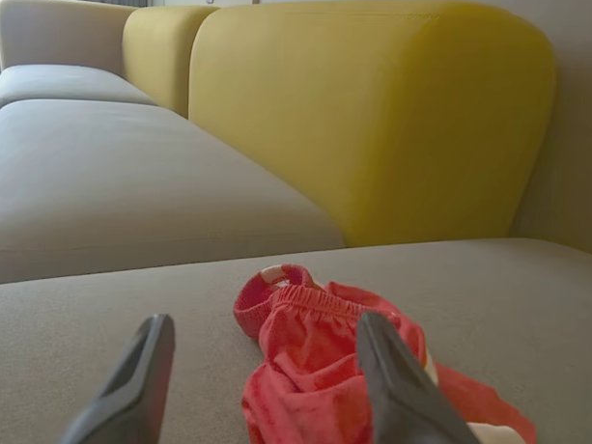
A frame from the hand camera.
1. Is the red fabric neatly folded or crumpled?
It is crumpled.
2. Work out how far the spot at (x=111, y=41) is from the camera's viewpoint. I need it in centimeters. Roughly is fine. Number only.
268
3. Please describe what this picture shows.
The picture shows a sofa with grey seats and yellow padded backrests, on which a red cloth item lies in front of the two dark fingers of a gripper.
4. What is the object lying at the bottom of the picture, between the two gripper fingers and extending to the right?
It is a red piece of fabric that appears to be a garment with gathered elastic edging.
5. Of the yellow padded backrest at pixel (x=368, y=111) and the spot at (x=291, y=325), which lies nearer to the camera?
spot at (x=291, y=325)
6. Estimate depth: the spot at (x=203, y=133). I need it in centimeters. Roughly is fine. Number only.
127
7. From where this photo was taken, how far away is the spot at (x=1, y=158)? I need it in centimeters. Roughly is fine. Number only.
86
